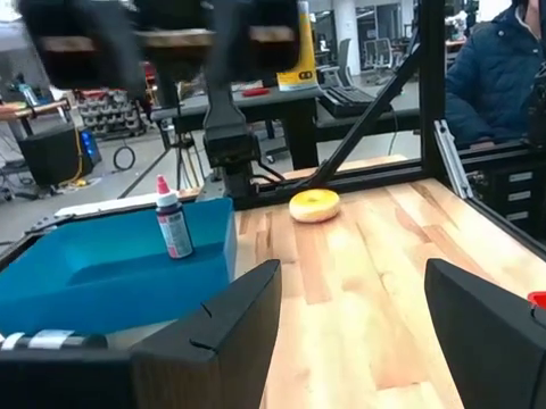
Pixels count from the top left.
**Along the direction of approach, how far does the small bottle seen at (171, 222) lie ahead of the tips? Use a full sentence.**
The along-axis distance from the fingertips to the small bottle seen at (171, 222) works out to 36.7 centimeters.

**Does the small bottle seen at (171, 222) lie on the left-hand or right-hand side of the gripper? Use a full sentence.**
The side of the gripper that the small bottle seen at (171, 222) is on is the left.

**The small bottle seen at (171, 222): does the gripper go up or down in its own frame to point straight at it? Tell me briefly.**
Move the gripper down.

